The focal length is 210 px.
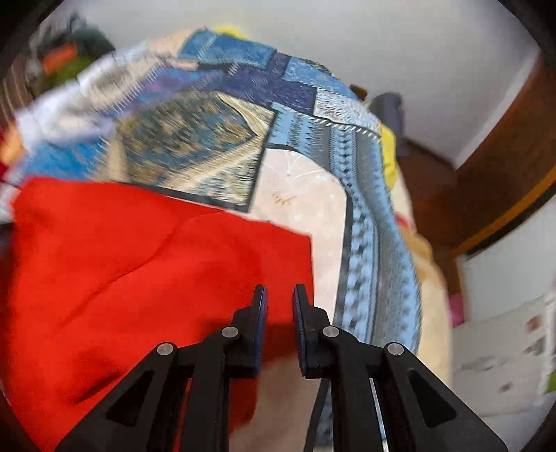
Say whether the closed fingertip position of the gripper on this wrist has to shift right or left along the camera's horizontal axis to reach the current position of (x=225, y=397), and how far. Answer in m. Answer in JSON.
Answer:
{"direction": "left", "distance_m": 0.017}

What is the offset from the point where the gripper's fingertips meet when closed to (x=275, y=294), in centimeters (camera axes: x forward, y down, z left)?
(0.8, 0.3, 0.4)

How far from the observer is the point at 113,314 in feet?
0.306

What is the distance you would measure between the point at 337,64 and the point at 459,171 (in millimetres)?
1478

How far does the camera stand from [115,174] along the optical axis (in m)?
0.196

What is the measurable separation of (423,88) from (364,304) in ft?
5.338

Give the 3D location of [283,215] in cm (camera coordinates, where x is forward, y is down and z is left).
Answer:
(19.6, -1.8, -0.2)

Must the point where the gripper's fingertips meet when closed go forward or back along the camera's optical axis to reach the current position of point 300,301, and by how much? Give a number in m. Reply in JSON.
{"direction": "back", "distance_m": 0.034}

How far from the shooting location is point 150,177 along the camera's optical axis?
192 millimetres

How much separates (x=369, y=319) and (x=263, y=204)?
0.139 metres

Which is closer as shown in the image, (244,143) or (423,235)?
(244,143)

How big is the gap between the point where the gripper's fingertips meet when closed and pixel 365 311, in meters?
0.076

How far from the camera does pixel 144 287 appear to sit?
4.26 inches

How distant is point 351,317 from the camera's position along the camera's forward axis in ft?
0.505

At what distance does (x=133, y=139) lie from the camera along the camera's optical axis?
0.689ft

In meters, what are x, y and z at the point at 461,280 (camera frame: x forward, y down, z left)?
(0.810, 0.242, -0.958)

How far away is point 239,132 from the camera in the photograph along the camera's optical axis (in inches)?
8.91

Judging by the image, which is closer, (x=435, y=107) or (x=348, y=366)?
(x=348, y=366)

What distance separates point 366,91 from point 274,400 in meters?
0.876

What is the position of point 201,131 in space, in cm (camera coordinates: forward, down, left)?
(21.7, -12.0, 9.2)

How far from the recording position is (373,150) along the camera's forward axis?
289 millimetres

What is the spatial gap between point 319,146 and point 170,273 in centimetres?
24.2

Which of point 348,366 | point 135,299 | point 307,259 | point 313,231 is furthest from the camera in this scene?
point 313,231

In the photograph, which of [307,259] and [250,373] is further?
[307,259]

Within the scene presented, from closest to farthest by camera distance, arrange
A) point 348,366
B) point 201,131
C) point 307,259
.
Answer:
point 348,366, point 307,259, point 201,131

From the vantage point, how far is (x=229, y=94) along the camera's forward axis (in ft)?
0.858

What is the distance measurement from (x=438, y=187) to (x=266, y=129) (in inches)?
64.23
